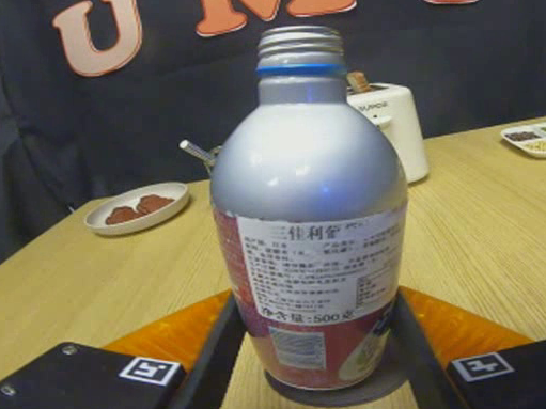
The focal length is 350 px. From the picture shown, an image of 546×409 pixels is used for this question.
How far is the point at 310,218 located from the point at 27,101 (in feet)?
3.365

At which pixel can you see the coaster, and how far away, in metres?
(361, 391), 0.156 metres

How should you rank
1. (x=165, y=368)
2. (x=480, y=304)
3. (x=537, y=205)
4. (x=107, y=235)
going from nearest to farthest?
(x=165, y=368), (x=480, y=304), (x=537, y=205), (x=107, y=235)

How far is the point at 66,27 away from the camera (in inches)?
25.46

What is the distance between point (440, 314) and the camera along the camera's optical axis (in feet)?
0.368

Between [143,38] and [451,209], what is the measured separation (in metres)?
0.702

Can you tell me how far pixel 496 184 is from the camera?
353 millimetres

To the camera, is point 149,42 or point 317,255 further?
point 149,42

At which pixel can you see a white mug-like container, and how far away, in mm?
(401, 126), 388 mm

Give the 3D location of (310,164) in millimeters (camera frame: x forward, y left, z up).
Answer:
(92, -10, 12)

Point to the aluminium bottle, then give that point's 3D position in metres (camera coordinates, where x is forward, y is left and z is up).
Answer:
[309, 222], at (0.093, -0.010, -0.006)

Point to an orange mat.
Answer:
[466,329]

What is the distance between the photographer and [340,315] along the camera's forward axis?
108 millimetres

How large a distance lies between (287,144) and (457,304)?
0.626 ft

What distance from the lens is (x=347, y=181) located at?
9.2cm

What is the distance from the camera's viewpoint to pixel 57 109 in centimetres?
77.6

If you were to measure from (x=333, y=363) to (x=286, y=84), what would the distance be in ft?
0.377

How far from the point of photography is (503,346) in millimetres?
83

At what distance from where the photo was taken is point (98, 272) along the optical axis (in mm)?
406

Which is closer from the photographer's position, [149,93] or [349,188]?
[349,188]

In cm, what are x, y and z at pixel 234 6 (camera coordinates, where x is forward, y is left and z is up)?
(58.1, 8.5, 44.0)
